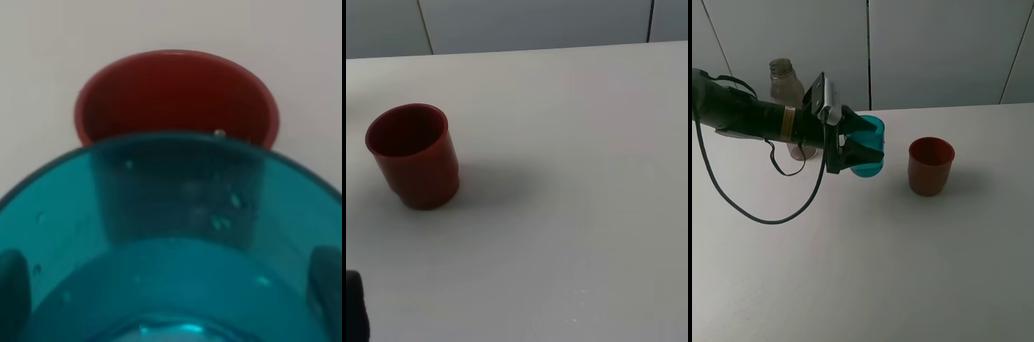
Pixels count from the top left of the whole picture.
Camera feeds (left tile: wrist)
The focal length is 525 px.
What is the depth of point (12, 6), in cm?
45.2
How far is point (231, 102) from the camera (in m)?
0.241
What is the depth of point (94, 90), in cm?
23.5
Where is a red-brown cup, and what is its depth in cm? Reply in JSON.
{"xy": [176, 104], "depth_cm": 26.0}
